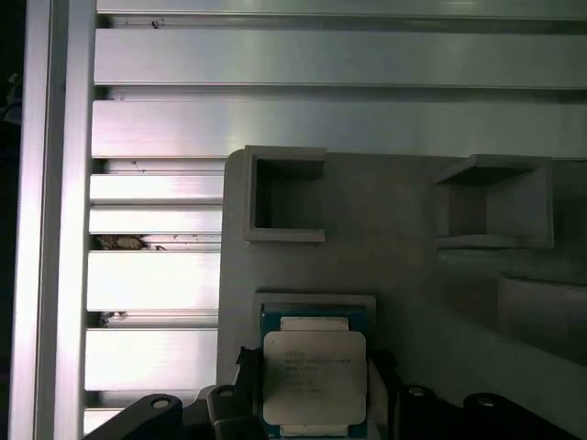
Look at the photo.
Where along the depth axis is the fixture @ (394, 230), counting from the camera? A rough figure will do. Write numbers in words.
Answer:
eighteen centimetres
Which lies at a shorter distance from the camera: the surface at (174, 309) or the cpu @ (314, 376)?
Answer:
the cpu @ (314, 376)
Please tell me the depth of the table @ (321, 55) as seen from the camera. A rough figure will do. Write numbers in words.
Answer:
nineteen centimetres
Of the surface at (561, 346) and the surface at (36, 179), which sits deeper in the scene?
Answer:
the surface at (36, 179)
